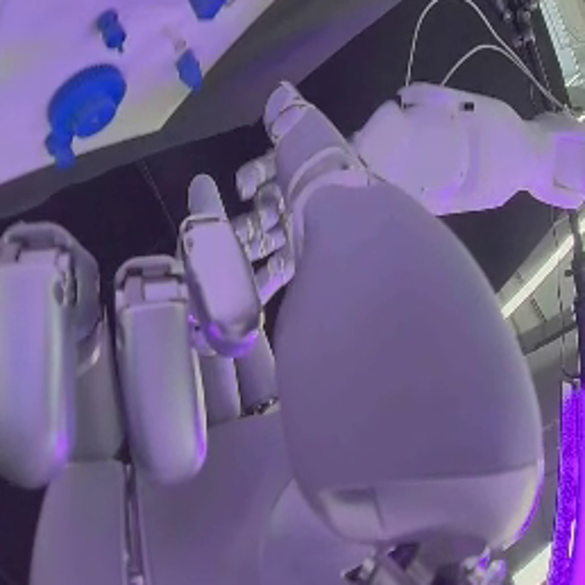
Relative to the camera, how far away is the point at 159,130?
0.35 m

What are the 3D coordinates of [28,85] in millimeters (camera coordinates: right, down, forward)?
(-158, -90, 121)

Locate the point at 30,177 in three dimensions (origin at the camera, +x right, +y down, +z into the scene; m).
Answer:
(-0.238, -0.073, 0.208)

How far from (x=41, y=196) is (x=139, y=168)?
69.4cm

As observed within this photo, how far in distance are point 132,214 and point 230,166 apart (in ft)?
1.06

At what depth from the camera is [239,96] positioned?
0.46 metres

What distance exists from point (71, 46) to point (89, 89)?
34 millimetres

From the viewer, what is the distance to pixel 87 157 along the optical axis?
0.27 m

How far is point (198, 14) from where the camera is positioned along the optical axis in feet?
0.46

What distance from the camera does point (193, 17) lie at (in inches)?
7.33

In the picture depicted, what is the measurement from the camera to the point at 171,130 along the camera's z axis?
15.02 inches

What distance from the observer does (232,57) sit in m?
0.30

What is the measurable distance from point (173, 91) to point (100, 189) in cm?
62.4

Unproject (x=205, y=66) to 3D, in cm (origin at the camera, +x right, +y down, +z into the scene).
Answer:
(-9.4, -18.8, 27.8)

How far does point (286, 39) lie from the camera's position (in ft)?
1.16

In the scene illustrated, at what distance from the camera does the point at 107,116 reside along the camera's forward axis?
0.19 metres
